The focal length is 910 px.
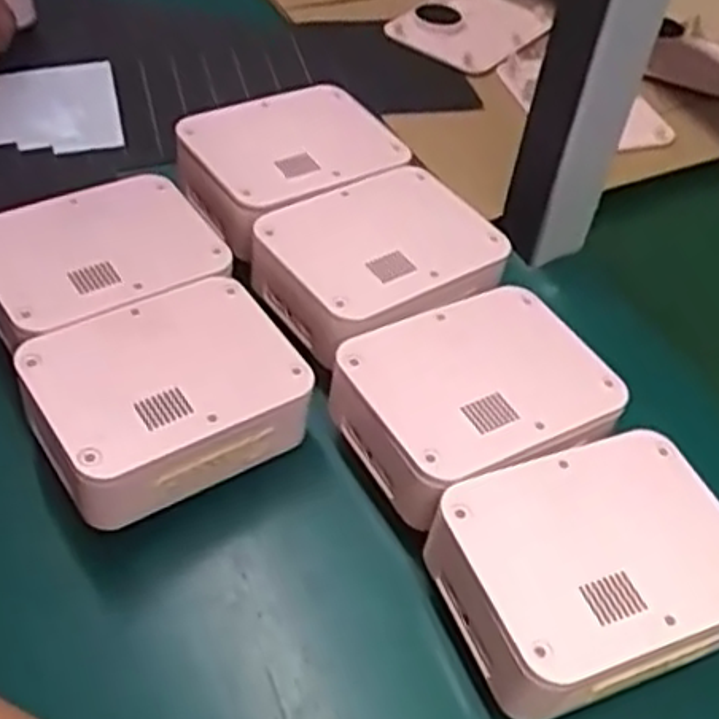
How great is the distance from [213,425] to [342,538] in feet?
0.284

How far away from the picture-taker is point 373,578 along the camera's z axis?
0.434m

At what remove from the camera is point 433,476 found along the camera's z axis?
0.410 m

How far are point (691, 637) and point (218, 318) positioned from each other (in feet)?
0.892

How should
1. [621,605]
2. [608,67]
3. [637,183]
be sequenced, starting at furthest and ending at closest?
[637,183]
[608,67]
[621,605]

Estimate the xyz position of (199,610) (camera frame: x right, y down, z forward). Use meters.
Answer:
(-0.077, 0.121, 0.438)

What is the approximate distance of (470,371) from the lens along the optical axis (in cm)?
45.7

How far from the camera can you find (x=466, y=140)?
27.55 inches

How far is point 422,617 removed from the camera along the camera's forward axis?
417mm

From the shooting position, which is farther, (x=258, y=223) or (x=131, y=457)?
(x=258, y=223)

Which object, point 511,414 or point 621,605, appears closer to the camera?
point 621,605

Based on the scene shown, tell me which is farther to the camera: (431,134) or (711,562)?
(431,134)

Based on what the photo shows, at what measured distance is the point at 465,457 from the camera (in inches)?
16.49

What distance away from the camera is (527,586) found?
37.9cm

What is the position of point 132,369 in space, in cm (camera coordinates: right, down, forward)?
(-11.3, 0.5, 45.3)

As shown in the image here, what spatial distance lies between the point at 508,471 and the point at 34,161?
0.434m

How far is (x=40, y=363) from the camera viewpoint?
0.447 meters

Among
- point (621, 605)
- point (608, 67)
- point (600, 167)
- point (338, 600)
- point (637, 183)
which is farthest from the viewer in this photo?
point (637, 183)

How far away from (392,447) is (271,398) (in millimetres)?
64

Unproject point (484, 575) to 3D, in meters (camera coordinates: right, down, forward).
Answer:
(0.053, 0.091, 0.384)

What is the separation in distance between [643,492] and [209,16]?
56.5 cm

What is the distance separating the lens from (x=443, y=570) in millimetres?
412

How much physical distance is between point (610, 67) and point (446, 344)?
170 millimetres
